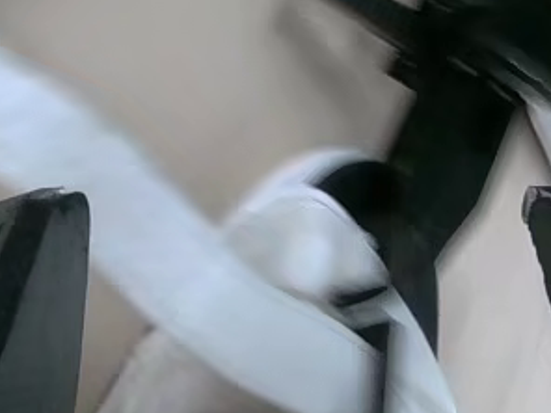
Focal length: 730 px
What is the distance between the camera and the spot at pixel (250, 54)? 211 mm
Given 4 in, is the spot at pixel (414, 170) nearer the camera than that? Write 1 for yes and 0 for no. 0
